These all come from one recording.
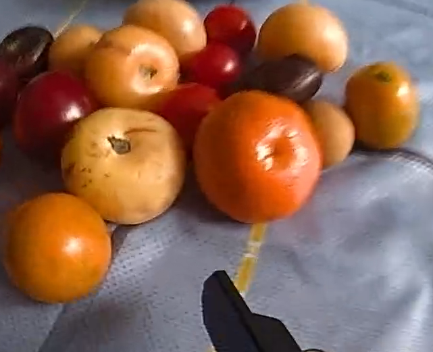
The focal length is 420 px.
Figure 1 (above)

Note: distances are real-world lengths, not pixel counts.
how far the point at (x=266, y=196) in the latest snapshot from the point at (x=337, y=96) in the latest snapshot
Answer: A string stretched from the point at (x=266, y=196) in the latest snapshot to the point at (x=337, y=96) in the latest snapshot would measure 4.1 inches.
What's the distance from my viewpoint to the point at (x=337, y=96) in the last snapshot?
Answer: Seen from the camera, the point at (x=337, y=96) in the last snapshot lies at a depth of 8.9 inches.
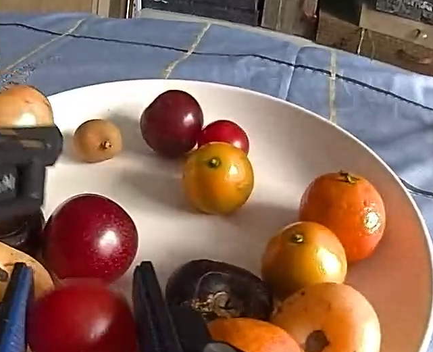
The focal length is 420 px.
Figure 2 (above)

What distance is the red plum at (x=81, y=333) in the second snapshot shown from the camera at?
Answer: The distance between the lens and the red plum at (x=81, y=333) in the second snapshot shown is 3.7 inches.
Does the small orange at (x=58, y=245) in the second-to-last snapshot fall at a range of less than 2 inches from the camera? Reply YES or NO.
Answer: NO.
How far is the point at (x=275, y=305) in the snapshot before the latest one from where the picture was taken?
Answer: The point at (x=275, y=305) in the snapshot before the latest one sits 6.0 inches from the camera.
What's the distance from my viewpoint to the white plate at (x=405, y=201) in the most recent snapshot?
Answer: The white plate at (x=405, y=201) in the most recent snapshot sits 8.4 inches from the camera.
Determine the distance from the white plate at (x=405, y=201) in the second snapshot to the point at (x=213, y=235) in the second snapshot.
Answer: The segment joining the white plate at (x=405, y=201) in the second snapshot and the point at (x=213, y=235) in the second snapshot has a length of 4.3 inches.
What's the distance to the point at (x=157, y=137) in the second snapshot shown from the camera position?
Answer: The point at (x=157, y=137) in the second snapshot shown lies at roughly 9.9 inches from the camera.
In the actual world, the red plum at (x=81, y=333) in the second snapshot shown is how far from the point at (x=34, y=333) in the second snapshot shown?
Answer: The estimated distance from the point at (x=34, y=333) in the second snapshot shown to the red plum at (x=81, y=333) in the second snapshot shown is 0.6 inches.
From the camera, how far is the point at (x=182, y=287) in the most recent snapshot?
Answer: The image puts the point at (x=182, y=287) in the most recent snapshot at a depth of 6.2 inches.
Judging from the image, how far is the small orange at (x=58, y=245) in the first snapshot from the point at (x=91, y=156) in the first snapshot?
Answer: The 3D distance between the small orange at (x=58, y=245) in the first snapshot and the point at (x=91, y=156) in the first snapshot comes to 1.5 inches.
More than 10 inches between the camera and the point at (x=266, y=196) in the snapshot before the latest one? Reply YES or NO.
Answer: NO.
